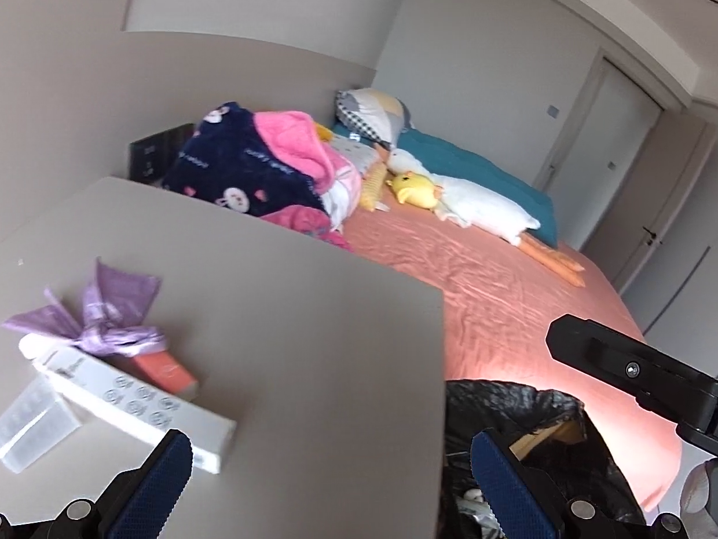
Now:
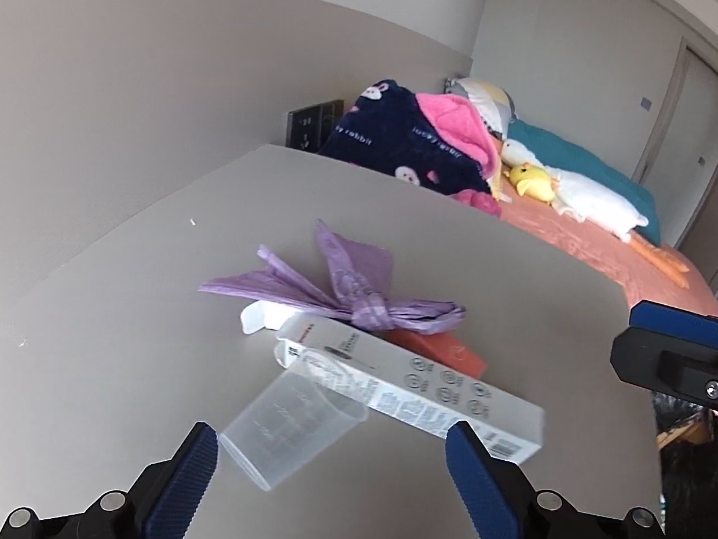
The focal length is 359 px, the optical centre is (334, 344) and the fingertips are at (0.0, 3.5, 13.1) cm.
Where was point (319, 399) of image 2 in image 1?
[50, 410]
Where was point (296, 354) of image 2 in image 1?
[44, 375]
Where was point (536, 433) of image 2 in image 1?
[217, 444]
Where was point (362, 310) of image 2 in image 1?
[85, 339]
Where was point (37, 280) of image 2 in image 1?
out of view
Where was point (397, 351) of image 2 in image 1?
[108, 371]
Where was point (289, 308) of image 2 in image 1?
[47, 339]
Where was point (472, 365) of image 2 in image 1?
[178, 381]
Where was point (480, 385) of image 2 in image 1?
[170, 399]
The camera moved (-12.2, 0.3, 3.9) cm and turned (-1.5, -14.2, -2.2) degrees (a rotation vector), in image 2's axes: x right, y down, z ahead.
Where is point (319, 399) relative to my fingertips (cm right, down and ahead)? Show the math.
Match in image 1: (50, 410)
Lens distortion: too large to triangulate
Estimated depth ≈ 17.8 cm
Right of the camera = (x − centre x) × depth ÷ focal length = (319 − 334) × 17.8 ÷ 359 = -0.7 cm
Down from the camera = (y − centre y) × depth ÷ focal length = (399 − 344) × 17.8 ÷ 359 = 2.7 cm
From the fingertips = (right, down, depth) − fingertips = (-0.7, 2.7, 17.8) − (0.0, 3.5, 13.1) = (-0.7, -0.8, 4.7) cm
Between the fingers? no
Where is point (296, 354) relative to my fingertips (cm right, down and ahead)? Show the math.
Match in image 1: (44, 375)
Lens distortion: too large to triangulate
Estimated depth ≈ 17.8 cm
Right of the camera = (x − centre x) × depth ÷ focal length = (296 − 334) × 17.8 ÷ 359 = -1.9 cm
Down from the camera = (y − centre y) × depth ÷ focal length = (354 − 344) × 17.8 ÷ 359 = 0.5 cm
From the fingertips = (right, down, depth) − fingertips = (-1.9, 0.5, 17.8) − (0.0, 3.5, 13.1) = (-1.9, -3.0, 4.7) cm
Between the fingers? no
